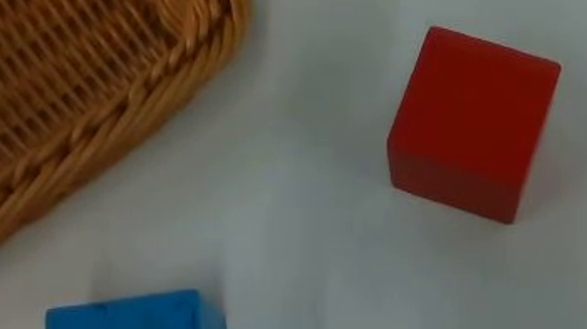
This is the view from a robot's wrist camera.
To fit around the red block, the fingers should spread 4.9 cm.
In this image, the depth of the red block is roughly 35.5 cm.
